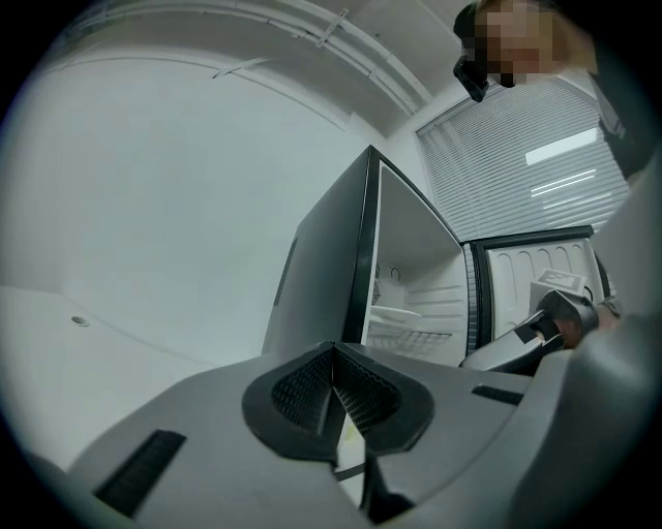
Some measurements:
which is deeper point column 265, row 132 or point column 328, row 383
Point column 265, row 132.
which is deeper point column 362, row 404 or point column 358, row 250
Point column 358, row 250.
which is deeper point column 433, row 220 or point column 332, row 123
Point column 332, row 123.
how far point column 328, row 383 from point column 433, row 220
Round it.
36 cm.
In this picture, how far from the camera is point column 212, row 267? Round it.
38 cm.
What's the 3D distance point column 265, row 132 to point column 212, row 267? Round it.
64 cm.
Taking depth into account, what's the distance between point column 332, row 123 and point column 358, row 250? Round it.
116 cm.
